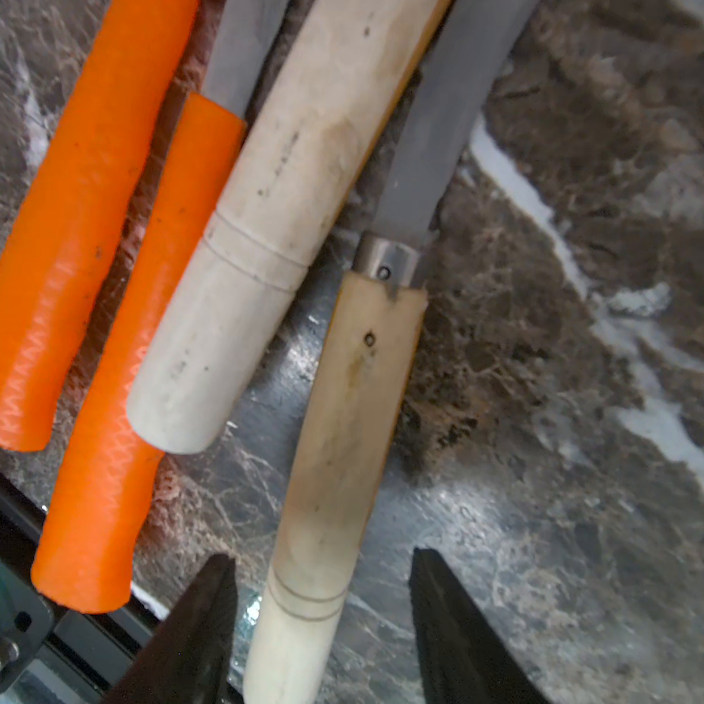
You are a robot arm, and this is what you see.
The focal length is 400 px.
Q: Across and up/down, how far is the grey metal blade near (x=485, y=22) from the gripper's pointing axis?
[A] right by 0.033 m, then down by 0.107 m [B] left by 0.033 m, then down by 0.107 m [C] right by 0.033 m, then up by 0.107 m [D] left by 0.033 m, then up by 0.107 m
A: [C]
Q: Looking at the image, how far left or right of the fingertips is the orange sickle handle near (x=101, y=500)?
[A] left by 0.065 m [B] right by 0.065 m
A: [A]
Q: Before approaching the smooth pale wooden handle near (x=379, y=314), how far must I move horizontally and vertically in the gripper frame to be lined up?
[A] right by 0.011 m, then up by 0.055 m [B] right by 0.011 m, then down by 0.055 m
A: [A]
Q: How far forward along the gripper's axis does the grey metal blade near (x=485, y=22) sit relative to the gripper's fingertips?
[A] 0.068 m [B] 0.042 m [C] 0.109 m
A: [B]
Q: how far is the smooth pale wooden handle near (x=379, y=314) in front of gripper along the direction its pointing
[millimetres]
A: 17 mm.
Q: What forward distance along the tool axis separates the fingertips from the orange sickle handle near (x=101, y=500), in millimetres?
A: 22 mm.
